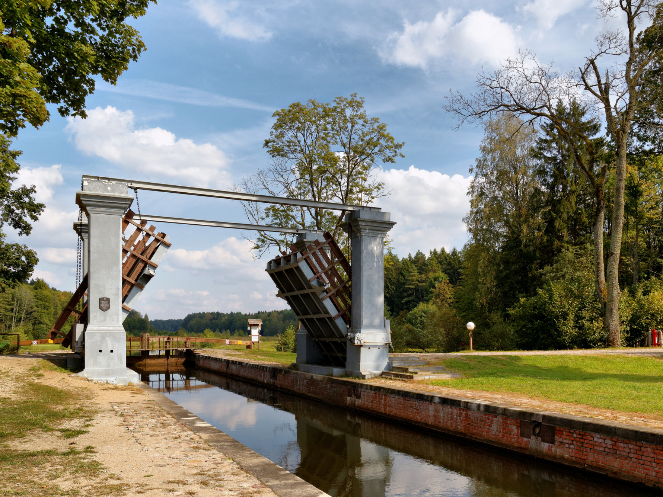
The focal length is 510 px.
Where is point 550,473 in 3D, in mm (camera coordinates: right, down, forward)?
(3271, 3355, 7514)

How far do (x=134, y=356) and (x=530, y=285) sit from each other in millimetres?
24142

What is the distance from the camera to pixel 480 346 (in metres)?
29.3

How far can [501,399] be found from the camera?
31.5 ft

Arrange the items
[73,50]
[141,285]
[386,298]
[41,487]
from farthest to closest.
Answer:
1. [386,298]
2. [141,285]
3. [73,50]
4. [41,487]

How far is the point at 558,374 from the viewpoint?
13.7 m

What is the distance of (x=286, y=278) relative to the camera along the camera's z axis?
1609 cm

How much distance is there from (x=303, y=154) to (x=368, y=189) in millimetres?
3728

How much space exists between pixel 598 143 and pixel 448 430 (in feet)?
78.7

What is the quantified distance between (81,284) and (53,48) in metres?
8.37

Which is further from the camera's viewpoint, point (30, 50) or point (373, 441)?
point (373, 441)

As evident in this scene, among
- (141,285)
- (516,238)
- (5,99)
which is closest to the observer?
(5,99)

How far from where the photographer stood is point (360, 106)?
25.6m

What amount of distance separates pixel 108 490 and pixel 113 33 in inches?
399

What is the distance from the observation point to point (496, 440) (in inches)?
343

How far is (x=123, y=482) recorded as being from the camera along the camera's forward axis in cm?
477

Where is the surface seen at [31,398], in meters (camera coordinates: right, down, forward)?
(-5.49, 2.75, 9.36)

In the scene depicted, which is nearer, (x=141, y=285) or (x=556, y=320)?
(x=141, y=285)

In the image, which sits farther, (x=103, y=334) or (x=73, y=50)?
(x=103, y=334)

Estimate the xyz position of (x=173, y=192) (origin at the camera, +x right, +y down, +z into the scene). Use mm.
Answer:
(-4219, -1489, 13624)

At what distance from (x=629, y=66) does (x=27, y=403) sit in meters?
24.6

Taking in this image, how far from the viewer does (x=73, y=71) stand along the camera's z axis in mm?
10521

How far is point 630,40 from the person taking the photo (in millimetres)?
21606
